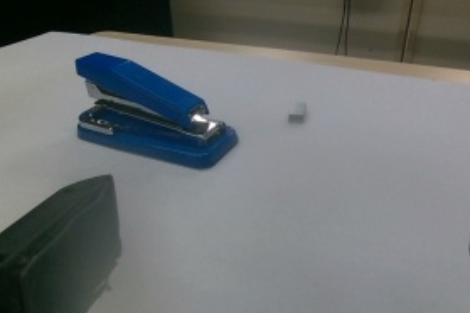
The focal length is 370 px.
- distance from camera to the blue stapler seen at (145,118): 277 mm
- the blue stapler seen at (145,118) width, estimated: 58 mm
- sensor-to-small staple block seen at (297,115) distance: 306 mm
